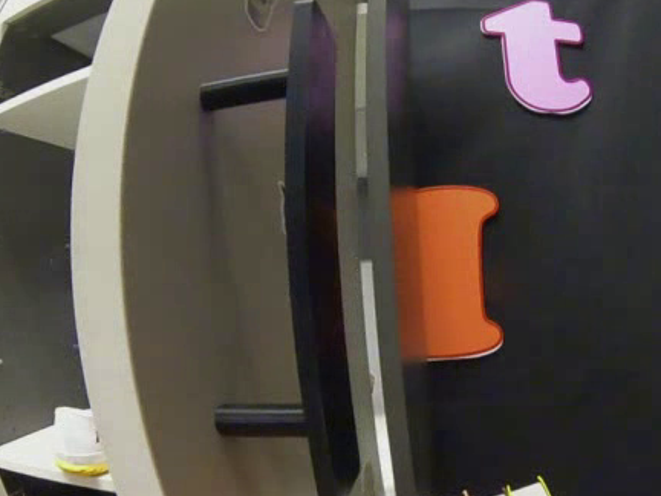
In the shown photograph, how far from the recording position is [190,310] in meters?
0.123

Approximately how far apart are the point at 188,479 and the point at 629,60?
3.186ft

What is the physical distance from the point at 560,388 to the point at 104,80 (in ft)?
2.584

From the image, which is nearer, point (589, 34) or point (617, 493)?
point (617, 493)

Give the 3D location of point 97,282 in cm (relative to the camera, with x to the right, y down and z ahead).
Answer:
(-5.1, 0.6, 9.6)

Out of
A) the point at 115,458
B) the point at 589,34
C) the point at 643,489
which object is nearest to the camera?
the point at 115,458

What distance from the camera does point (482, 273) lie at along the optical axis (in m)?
0.738

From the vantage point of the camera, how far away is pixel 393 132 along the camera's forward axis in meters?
0.327

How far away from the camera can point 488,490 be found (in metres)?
0.699

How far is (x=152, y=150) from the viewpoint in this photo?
0.360ft

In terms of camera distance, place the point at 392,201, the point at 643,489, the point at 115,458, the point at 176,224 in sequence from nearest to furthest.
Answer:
the point at 115,458
the point at 176,224
the point at 392,201
the point at 643,489

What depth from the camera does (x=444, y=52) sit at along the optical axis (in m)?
0.790

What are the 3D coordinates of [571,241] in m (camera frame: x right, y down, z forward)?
(0.385, -0.020, 0.711)

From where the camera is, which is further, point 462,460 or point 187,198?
point 462,460

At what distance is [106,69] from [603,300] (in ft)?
2.557

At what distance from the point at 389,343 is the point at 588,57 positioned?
2.585 feet

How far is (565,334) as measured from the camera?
2.288 feet

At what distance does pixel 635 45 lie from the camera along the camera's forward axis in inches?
28.59

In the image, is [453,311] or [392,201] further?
[453,311]

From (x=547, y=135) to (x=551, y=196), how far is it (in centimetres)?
12.5

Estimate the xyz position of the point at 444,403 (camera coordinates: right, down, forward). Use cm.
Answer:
(18.0, 28.7, 73.5)

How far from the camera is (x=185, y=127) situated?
0.127 metres

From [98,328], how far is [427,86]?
2.607 feet
